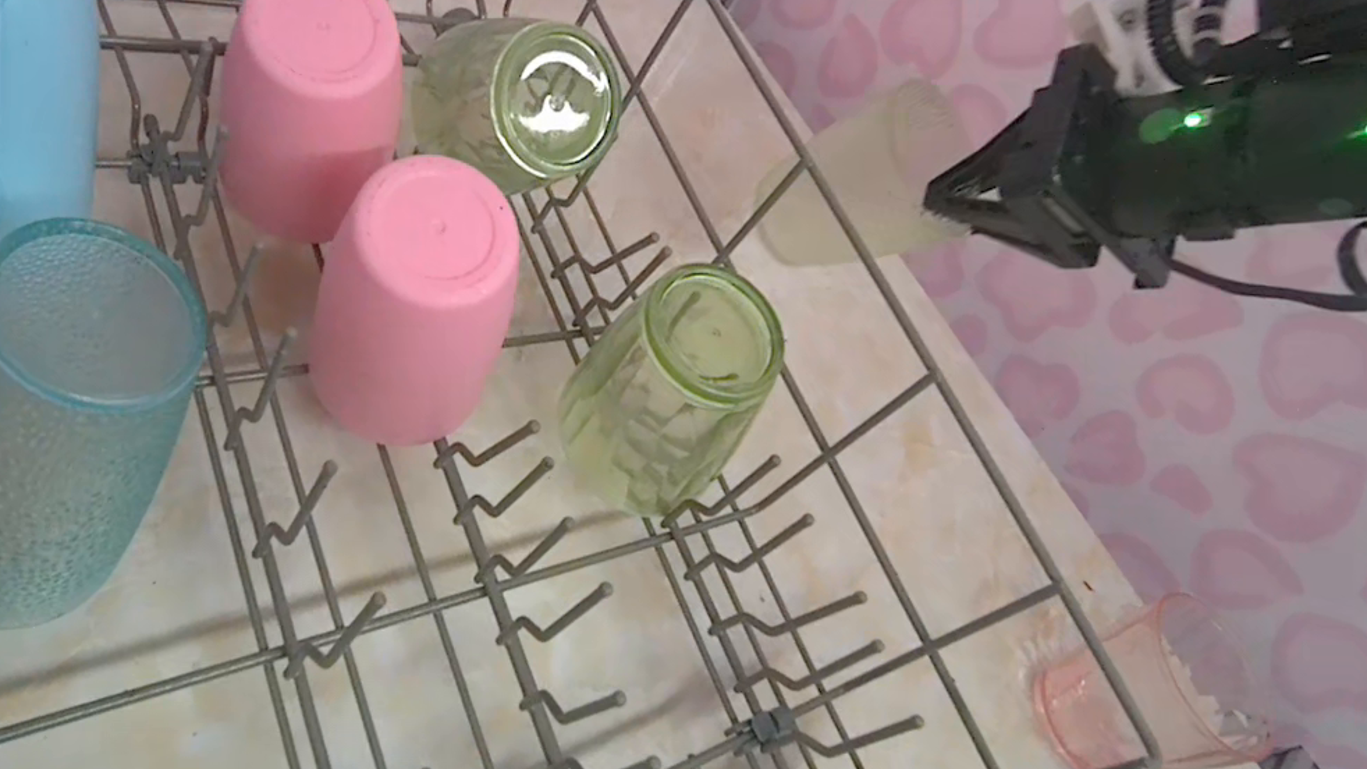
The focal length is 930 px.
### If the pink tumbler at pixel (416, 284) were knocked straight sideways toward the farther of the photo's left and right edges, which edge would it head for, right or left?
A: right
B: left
A

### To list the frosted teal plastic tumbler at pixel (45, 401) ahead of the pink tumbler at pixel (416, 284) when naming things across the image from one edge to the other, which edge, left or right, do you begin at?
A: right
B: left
B

